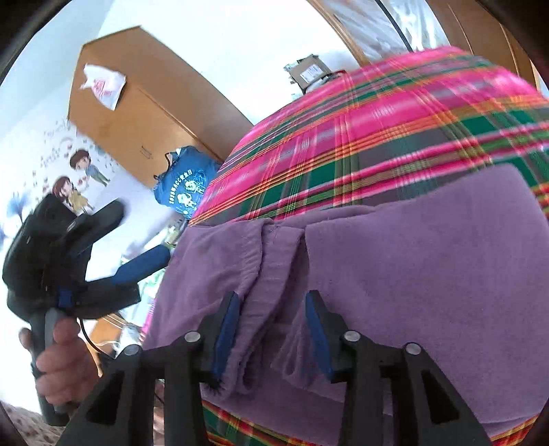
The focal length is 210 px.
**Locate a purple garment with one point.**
(x=412, y=274)

